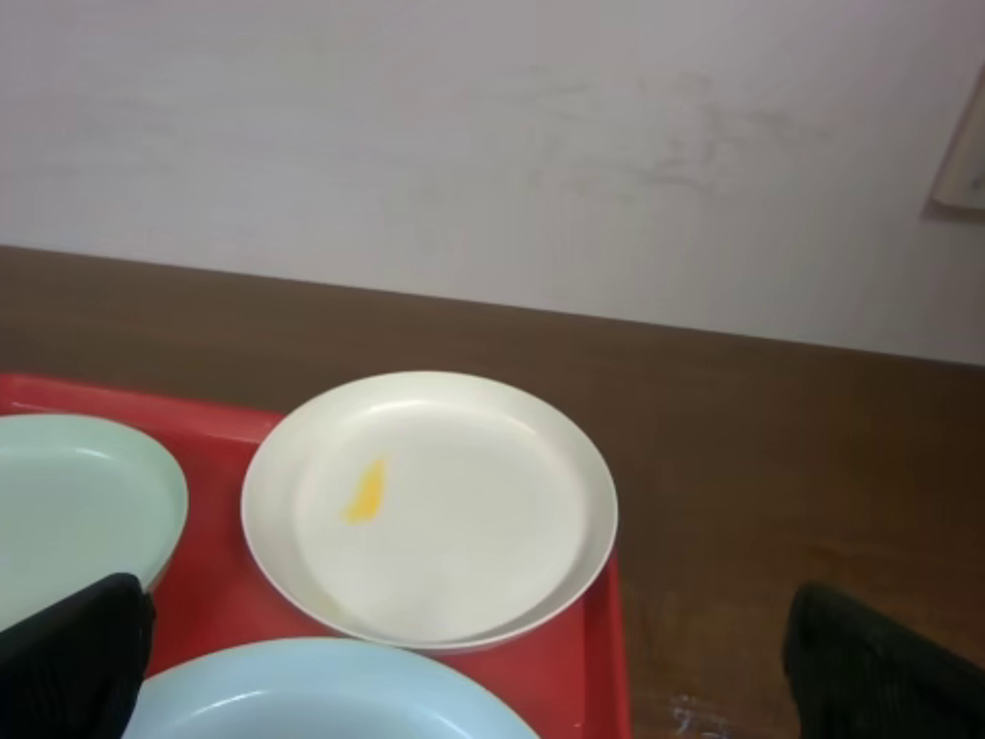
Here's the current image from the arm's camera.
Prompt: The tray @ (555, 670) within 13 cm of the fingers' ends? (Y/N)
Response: N

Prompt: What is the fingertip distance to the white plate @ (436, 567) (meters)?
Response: 0.237 m, roughly.

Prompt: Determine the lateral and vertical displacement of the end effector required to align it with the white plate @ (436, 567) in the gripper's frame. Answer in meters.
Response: Shift 0.015 m left and 0.151 m down.

